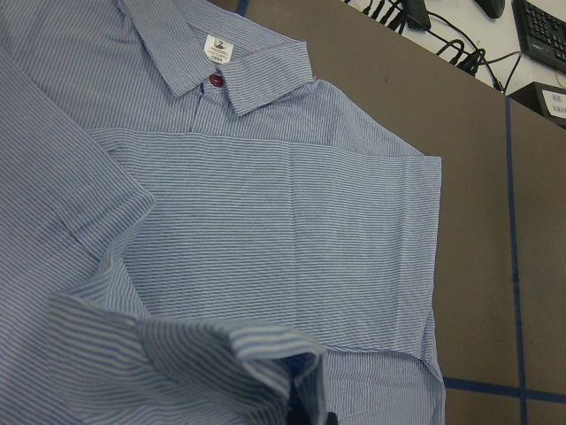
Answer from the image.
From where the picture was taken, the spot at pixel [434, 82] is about 62.5 centimetres away.
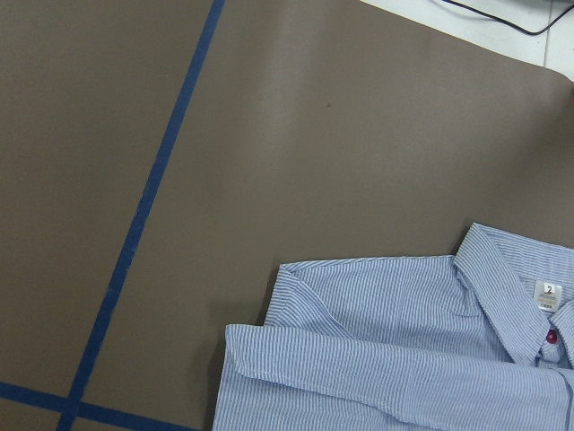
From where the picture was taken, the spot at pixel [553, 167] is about 40.2 centimetres away.
